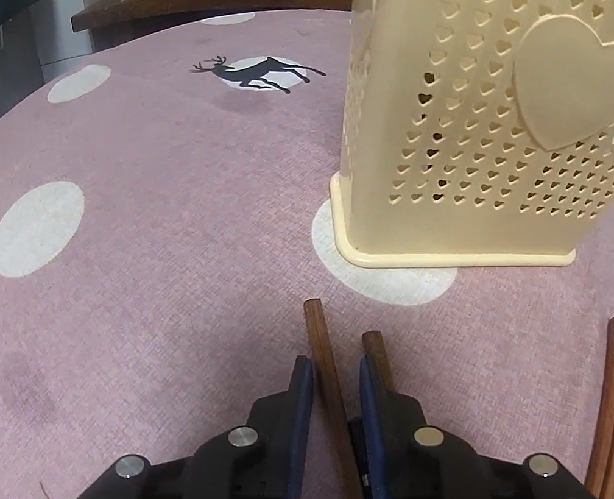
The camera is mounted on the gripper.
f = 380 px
Operator: what depth is the point at x=329, y=287 at
Report lengths in inches.
Robot: 6.0 inches.
Operator: Is the distance from the camera to the point at x=447, y=191 greater than the distance to the point at x=161, y=242? Write 1 for yes and 0 for no.
Robot: 0
Operator: The point at x=480, y=363 — depth in inches?
Robot: 5.1 inches.
Operator: Between the point at x=480, y=363 and the point at x=146, y=356, how far is it in inches?
Robot: 5.1 inches.
Operator: Judging from the image, how far is the point at x=303, y=313 from the point at x=578, y=377 in inches?
Robot: 4.9 inches.
Operator: What is the Euclidean distance between the point at x=447, y=191 and the point at x=161, y=242 in inches?
Robot: 4.9 inches.
Operator: Is the point at x=146, y=356 more distant from the camera than 8.1 inches? Write 1 for yes and 0 for no.
Robot: 0
